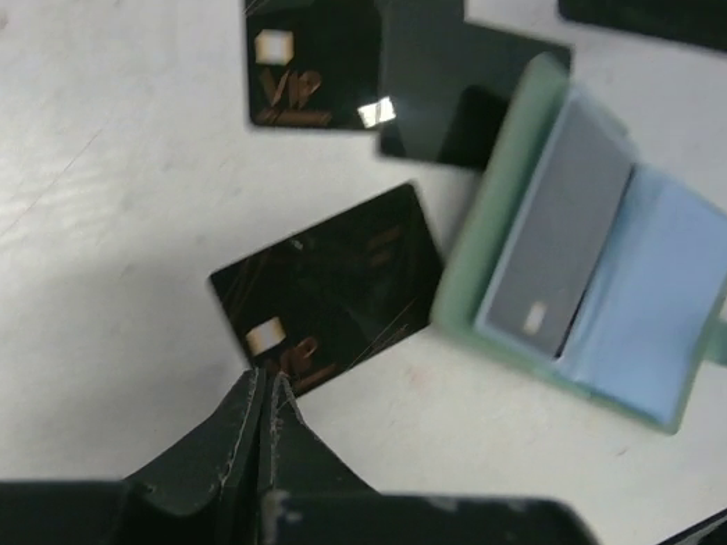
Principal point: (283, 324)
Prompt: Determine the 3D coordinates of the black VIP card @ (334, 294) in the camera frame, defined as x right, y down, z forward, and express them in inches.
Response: 0.7, -0.4, 7.7

